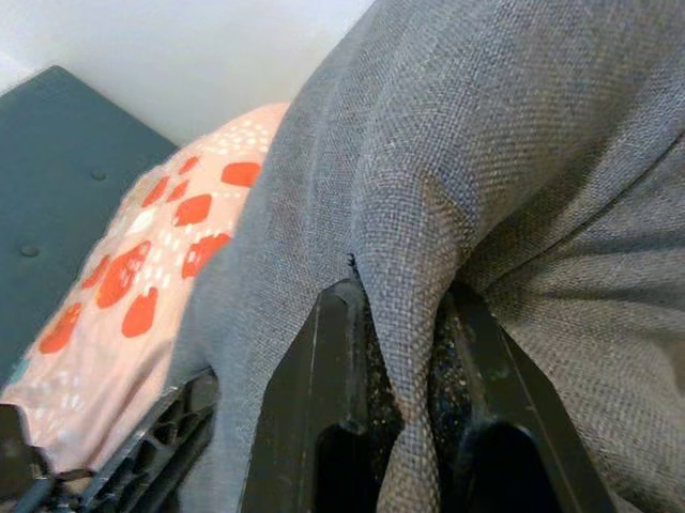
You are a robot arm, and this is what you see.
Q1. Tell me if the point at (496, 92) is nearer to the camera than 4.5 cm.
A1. No

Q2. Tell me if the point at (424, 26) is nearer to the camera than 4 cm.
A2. No

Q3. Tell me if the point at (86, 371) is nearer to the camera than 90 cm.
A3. Yes

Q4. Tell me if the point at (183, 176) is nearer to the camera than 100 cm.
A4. Yes

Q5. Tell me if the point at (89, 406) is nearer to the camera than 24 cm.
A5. No

